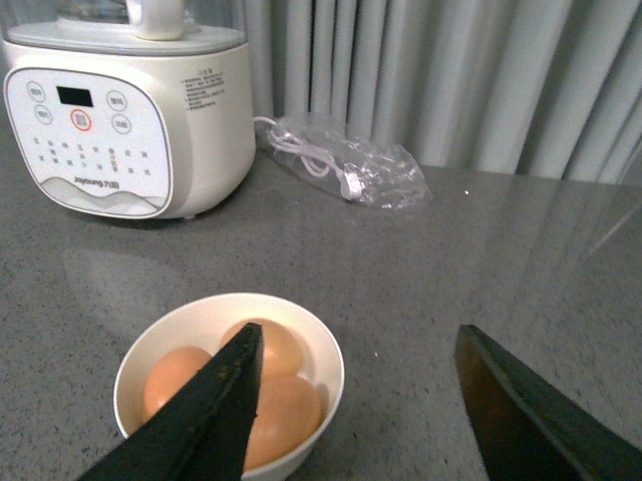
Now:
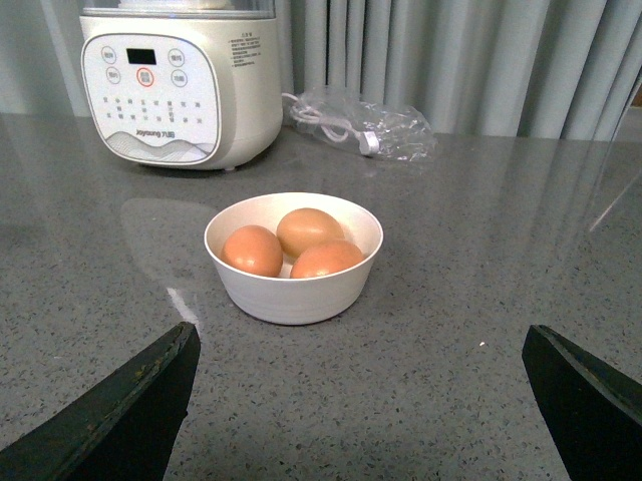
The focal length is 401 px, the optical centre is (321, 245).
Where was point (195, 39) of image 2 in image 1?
[138, 81]
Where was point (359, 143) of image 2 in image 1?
[340, 185]
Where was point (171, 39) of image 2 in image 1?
[109, 79]
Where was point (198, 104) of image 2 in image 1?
[144, 154]
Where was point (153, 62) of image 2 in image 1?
[90, 104]
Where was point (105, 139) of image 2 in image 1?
[40, 183]
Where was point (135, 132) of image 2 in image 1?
[74, 179]
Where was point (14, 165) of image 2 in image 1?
out of view
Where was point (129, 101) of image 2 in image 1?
[64, 145]
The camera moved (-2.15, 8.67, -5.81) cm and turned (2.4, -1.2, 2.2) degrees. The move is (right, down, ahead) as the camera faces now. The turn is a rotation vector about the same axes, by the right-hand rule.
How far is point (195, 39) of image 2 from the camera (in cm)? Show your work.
Match in image 1: (138, 81)
Lens distortion: small
Corrected for the turn = (138, 81) rotated by (-2.4, 1.2, -2.2) degrees = (145, 108)
Disparity in y = 108 - 39 = 69 px
Pixels from centre = 108 - 245 = -137 px
Depth = (focal length * move down - pixels from centre * move ahead) / disparity = (401 * 8.67 - (-137) * (-5.81)) / 69 = (3476.67 - 795.97) / 69 = 2680.7 / 69 = 38.9 cm
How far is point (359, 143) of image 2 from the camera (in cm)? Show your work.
Match in image 1: (340, 185)
Lens distortion: small
Corrected for the turn = (340, 185) rotated by (-2.4, 1.2, -2.2) degrees = (346, 201)
Disparity in y = 201 - 143 = 58 px
Pixels from centre = 201 - 245 = -44 px
Depth = (focal length * move down - pixels from centre * move ahead) / disparity = (401 * 8.67 - (-44) * (-5.81)) / 58 = (3476.67 - 255.64) / 58 = 3221.03 / 58 = 55.5 cm
